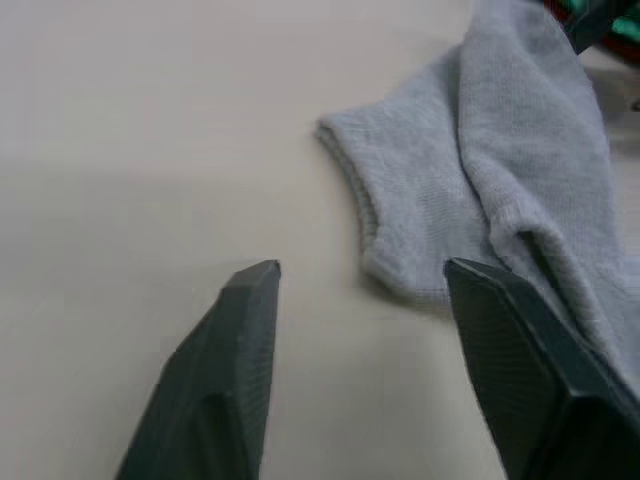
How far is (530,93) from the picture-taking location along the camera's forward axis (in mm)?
155

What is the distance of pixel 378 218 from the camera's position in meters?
0.119

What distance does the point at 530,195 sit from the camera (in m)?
0.133

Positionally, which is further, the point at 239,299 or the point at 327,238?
the point at 327,238

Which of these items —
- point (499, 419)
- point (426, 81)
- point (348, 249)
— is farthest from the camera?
point (426, 81)

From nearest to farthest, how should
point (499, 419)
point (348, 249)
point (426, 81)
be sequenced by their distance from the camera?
point (499, 419) → point (348, 249) → point (426, 81)

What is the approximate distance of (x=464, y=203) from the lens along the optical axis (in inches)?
5.04

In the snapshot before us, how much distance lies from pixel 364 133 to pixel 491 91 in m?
0.062

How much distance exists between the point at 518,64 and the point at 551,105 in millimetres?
22

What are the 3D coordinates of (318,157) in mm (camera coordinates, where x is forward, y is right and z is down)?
(134, 0, -28)

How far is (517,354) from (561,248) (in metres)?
0.070

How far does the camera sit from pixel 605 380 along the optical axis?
5.7 centimetres

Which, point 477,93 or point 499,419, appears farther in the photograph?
point 477,93

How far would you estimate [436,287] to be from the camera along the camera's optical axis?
11.0 cm

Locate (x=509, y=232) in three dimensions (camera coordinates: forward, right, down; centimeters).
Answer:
(11.9, 5.8, -0.2)

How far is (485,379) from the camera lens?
0.249 ft

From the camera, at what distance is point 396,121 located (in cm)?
14.5

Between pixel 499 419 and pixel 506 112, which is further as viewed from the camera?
pixel 506 112

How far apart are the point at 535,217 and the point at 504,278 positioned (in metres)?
0.056

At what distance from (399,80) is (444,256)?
99mm

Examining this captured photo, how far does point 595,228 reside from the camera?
0.132 meters

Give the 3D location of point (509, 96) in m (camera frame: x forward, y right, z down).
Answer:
(0.156, 0.077, -0.057)

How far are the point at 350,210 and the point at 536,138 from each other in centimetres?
8.2
